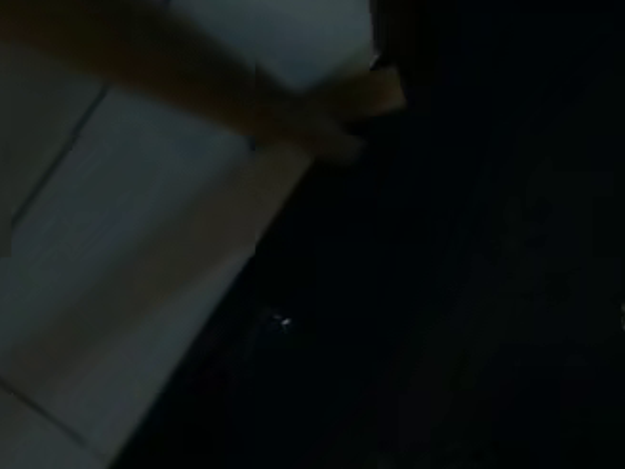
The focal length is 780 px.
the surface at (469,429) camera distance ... 24.1 inches
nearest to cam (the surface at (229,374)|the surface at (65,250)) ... the surface at (229,374)
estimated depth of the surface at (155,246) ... 26.5 inches
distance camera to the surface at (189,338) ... 26.0 inches
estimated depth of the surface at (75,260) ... 27.1 inches
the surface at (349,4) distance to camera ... 25.6 inches
